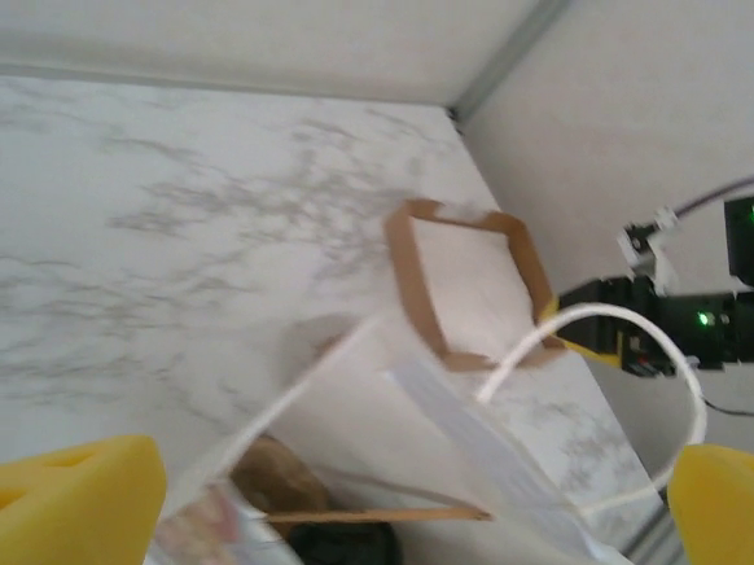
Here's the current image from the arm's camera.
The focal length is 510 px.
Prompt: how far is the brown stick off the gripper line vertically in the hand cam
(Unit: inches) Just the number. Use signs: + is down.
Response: 8.3

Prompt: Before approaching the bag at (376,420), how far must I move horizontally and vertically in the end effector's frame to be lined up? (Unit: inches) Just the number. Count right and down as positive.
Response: [-1.1, 5.6]

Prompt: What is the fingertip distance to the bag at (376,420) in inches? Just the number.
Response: 8.8

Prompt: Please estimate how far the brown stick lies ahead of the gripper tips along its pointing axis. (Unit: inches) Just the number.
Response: 6.1

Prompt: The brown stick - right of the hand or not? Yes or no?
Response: no

